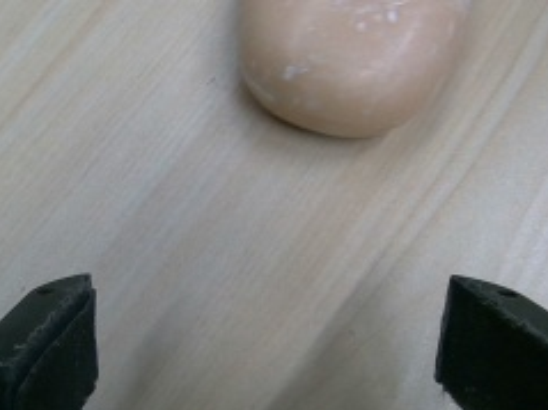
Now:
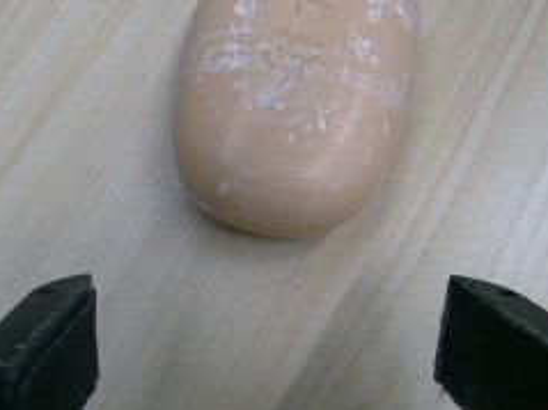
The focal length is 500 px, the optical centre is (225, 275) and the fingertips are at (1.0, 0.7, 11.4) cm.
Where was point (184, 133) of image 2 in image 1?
[254, 19]
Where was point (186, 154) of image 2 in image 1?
[254, 39]
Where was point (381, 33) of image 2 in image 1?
out of view
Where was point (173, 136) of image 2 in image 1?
[237, 29]
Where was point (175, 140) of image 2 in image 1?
[241, 30]
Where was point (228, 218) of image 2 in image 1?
[288, 109]
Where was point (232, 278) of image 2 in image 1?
[283, 175]
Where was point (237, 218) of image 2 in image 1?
[298, 107]
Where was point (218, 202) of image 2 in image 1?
[282, 88]
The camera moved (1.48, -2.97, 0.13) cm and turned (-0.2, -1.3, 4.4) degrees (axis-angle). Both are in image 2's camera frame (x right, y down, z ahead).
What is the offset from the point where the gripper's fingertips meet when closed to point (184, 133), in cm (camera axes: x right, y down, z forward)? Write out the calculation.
Same point in image 1: (254, 19)
Lens distortion: small
Corrected for the turn = (254, 19) rotated by (0.2, 1.3, -4.4) degrees = (246, 15)
Shift in y = 15 − 133 = -118 px
Pixels from centre = 15 − 275 = -260 px
Depth = (focal length × move down − pixels from centre × move ahead) / shift = (500 × (-2.97) − (-260) × 0.13) / (-118) = (-1485 − (-33.8)) / (-118) = -1451.2 / (-118) = 12.3 cm
Right of the camera = (x − centre x) × depth / focal length = (184 − 225) × 12.3 / 500 = -1.0 cm
Down from the camera = (y − centre y) × depth / focal length = (133 − 275) × 12.3 / 500 = -3.5 cm
From the fingertips = (right, down, depth) − fingertips = (-1.0, -3.5, 12.3) − (1.0, 0.7, 11.4) = (-2.0, -4.2, 0.9) cm
If I closed now, would that point be between the fingertips? no
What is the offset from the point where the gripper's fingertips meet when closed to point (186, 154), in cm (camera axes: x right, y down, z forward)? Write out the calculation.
Same point in image 1: (254, 39)
Lens distortion: small
Corrected for the turn = (254, 39) rotated by (0.2, 1.3, -4.4) degrees = (247, 35)
Shift in y = 35 − 154 = -119 px
Pixels from centre = 35 − 275 = -240 px
Depth = (focal length × move down − pixels from centre × move ahead) / shift = (500 × (-2.97) − (-240) × 0.13) / (-119) = (-1485 − (-31.2)) / (-119) = -1453.8 / (-119) = 12.2 cm
Right of the camera = (x − centre x) × depth / focal length = (186 − 225) × 12.2 / 500 = -1.0 cm
Down from the camera = (y − centre y) × depth / focal length = (154 − 275) × 12.2 / 500 = -3.0 cm
From the fingertips = (right, down, depth) − fingertips = (-1.0, -3.0, 12.2) − (1.0, 0.7, 11.4) = (-2.0, -3.7, 0.8) cm
If I closed now, would that point be between the fingertips? no
